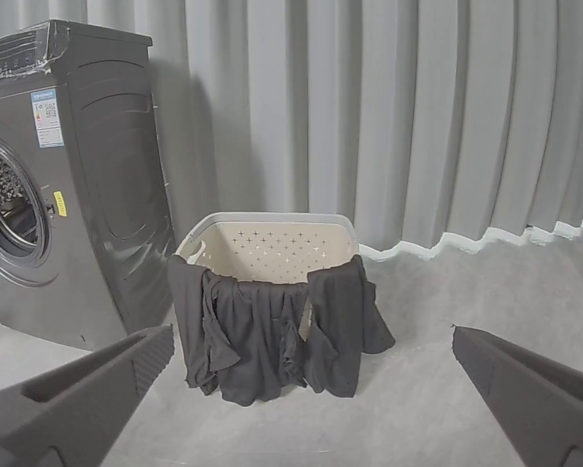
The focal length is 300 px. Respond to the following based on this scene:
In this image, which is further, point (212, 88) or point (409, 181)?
point (409, 181)

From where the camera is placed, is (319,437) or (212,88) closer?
(319,437)

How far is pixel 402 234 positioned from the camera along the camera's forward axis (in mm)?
1233

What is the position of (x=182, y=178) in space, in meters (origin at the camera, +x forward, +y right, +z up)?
(1.077, -0.409, 0.196)

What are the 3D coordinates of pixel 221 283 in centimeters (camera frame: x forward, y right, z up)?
(58.3, -13.5, -9.9)

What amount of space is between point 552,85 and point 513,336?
0.970 m

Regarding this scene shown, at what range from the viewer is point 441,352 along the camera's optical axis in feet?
2.561

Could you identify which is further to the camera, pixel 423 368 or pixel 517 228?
pixel 517 228

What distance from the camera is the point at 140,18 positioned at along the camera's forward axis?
0.795 meters

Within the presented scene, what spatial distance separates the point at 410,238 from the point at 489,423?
2.573 ft

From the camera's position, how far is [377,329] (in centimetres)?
61.3

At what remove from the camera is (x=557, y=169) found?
104.4 centimetres

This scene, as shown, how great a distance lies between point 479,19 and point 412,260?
985 mm

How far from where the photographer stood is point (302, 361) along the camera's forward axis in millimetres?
614

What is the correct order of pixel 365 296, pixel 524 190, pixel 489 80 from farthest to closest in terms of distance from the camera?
pixel 524 190
pixel 489 80
pixel 365 296

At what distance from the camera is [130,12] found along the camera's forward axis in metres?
0.816

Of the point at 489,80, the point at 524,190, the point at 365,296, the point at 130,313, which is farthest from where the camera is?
the point at 524,190

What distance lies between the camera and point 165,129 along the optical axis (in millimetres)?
969

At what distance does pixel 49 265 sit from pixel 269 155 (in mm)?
773

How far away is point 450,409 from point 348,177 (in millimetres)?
801

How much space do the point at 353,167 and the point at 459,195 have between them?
494 millimetres

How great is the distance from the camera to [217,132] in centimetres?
97.8

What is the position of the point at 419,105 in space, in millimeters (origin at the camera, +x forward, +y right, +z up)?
(972, 471, 459)
